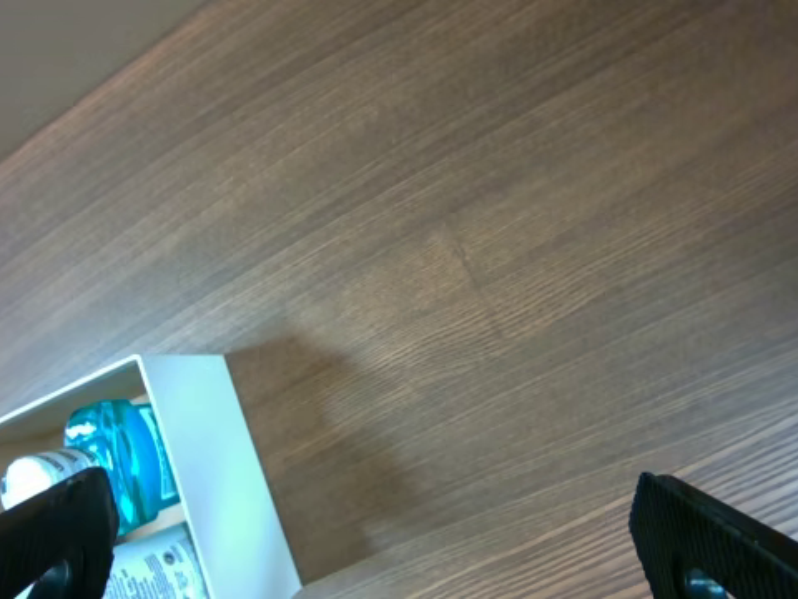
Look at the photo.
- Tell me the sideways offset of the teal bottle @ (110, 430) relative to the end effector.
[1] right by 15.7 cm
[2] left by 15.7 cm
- 2
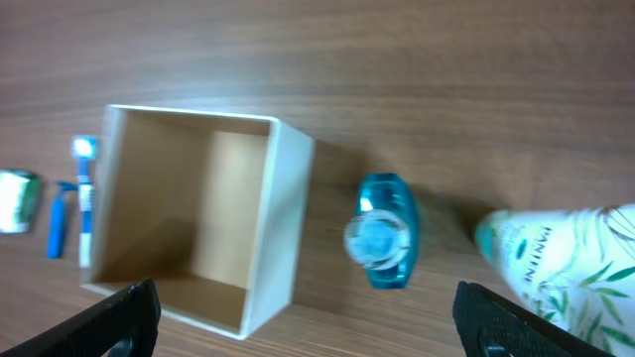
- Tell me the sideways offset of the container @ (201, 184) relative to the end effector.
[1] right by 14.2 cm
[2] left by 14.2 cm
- 2
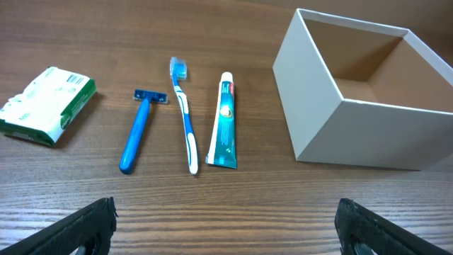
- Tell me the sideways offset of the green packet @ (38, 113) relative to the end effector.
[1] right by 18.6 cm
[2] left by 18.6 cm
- 2
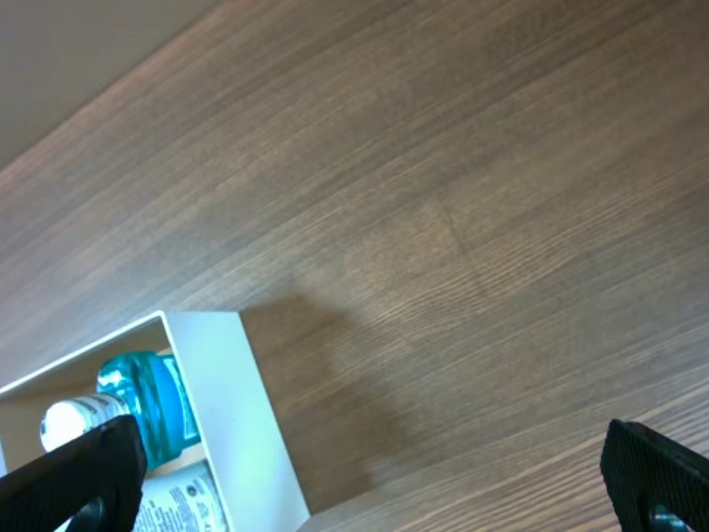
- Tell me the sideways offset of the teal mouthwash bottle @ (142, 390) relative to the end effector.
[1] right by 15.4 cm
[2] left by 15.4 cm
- 2
